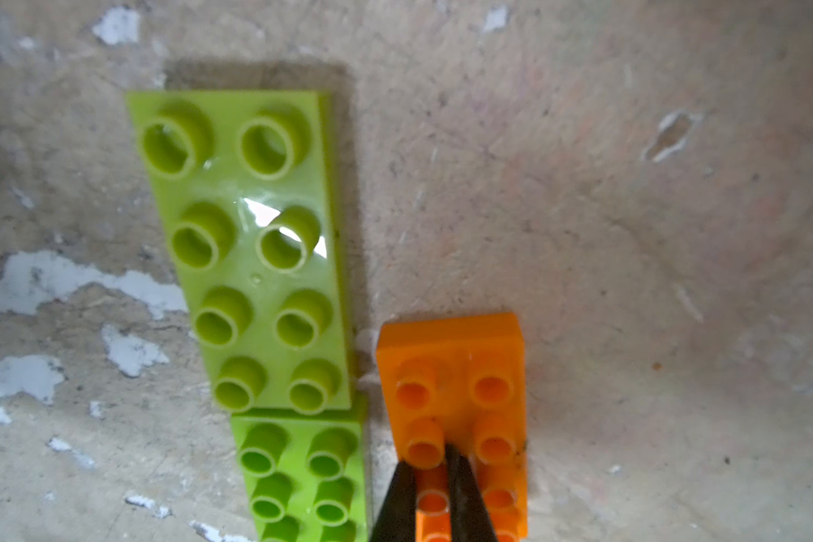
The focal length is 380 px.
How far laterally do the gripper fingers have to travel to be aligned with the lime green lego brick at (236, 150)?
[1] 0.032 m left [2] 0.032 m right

1

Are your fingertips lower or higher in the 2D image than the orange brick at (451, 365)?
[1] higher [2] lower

2

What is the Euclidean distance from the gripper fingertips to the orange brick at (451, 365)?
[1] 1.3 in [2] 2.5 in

1

